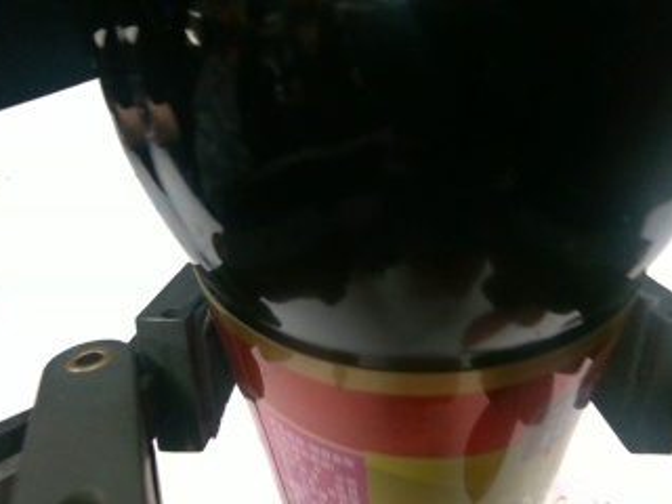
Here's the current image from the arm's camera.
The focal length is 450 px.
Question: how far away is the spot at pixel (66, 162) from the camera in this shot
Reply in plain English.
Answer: The spot at pixel (66, 162) sits about 38.2 centimetres away.

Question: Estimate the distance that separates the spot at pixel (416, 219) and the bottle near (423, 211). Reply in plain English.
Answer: They're about 0.1 centimetres apart.

